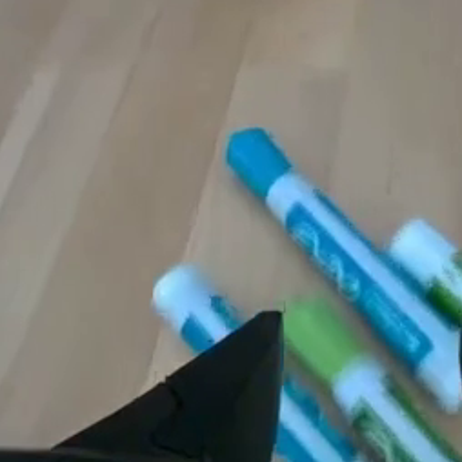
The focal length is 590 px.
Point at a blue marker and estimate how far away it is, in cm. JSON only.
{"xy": [419, 335], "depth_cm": 17.3}
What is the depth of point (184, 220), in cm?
21.6
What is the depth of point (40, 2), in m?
0.29
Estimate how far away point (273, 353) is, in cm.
9.0
